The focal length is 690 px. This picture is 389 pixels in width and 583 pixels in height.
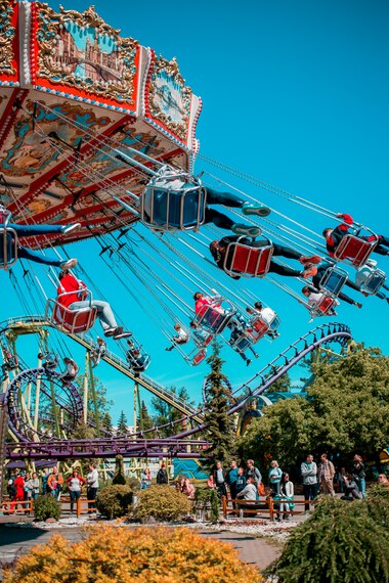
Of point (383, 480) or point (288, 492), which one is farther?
point (288, 492)

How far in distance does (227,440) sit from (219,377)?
2.56m

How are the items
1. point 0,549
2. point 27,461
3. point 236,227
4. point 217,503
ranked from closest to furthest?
1. point 236,227
2. point 0,549
3. point 217,503
4. point 27,461

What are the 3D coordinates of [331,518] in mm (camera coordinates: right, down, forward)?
(1057, 1754, 5396)

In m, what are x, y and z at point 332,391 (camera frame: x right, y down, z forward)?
(5.41, 3.92, 27.32)

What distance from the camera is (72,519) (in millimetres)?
16603

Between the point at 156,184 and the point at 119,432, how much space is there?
35412 millimetres

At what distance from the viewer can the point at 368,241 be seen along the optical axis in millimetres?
9647

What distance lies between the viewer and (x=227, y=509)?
1387 cm

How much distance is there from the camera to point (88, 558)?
160 inches

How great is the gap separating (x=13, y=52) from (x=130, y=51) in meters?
1.97

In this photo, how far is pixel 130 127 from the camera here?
11.4 metres

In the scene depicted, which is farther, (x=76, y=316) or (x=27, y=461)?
(x=27, y=461)

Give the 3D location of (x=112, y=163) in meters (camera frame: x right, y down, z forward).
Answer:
(-1.53, -2.39, 12.81)

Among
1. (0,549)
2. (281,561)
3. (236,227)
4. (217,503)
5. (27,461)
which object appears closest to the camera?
(281,561)

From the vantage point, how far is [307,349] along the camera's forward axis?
36.3 m

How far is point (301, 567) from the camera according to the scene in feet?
16.6

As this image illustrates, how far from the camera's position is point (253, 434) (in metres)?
27.4

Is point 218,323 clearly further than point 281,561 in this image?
Yes

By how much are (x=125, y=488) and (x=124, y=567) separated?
13.2 m

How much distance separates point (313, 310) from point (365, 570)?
698 cm

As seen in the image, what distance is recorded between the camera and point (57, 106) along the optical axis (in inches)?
413

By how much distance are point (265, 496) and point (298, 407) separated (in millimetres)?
10327
